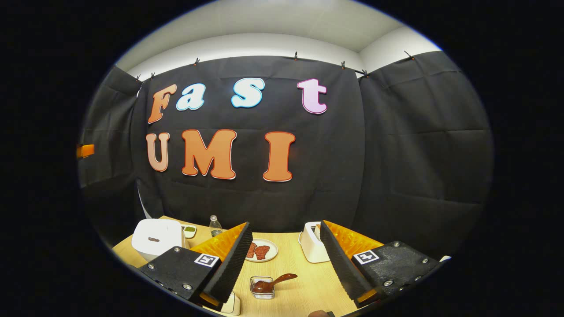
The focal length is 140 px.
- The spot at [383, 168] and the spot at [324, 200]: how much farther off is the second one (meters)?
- Approximately 0.142 m
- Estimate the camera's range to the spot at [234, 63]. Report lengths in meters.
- Approximately 0.681 m
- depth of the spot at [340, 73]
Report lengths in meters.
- Approximately 0.777 m
